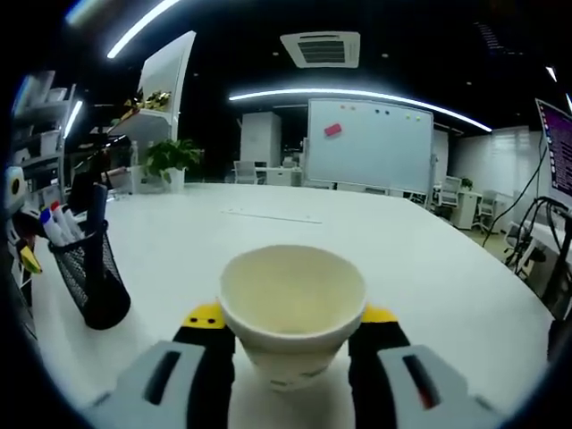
Along the camera's viewing axis, the spot at 337,105 is 1112 millimetres out.
In this image, the depth of the spot at 138,175 is roughly 856 millimetres.
Measured from the camera, the spot at 312,220 is 496 millimetres away.
The image puts the spot at 338,242 at a depth of 363 millimetres.
